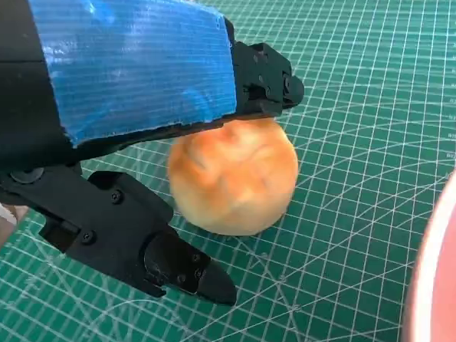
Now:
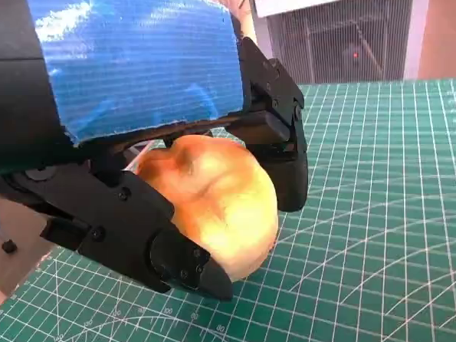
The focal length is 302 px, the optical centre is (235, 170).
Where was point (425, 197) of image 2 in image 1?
[410, 122]
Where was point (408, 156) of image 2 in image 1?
[403, 82]
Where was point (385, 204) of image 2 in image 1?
[374, 127]
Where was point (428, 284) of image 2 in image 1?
[397, 195]
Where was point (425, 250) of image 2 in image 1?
[401, 168]
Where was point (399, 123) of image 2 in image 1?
[401, 46]
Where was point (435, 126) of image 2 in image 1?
[435, 51]
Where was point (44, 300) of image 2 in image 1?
hidden
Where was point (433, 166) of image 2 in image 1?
[424, 93]
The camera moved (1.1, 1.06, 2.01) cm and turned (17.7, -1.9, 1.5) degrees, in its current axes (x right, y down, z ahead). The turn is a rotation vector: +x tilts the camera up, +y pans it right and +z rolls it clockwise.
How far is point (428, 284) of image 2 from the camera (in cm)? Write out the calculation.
Match in image 1: (397, 195)
Lens distortion: small
With the camera's turn undone = (397, 195) rotated by (-17.7, 1.9, -1.5) degrees = (425, 291)
Shift in y = 291 - 284 = 7 px, too small to triangulate
Depth by eye: about 14.2 cm
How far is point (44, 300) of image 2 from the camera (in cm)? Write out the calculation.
Match in image 1: hidden, so can't triangulate
Depth by eye: about 18.5 cm
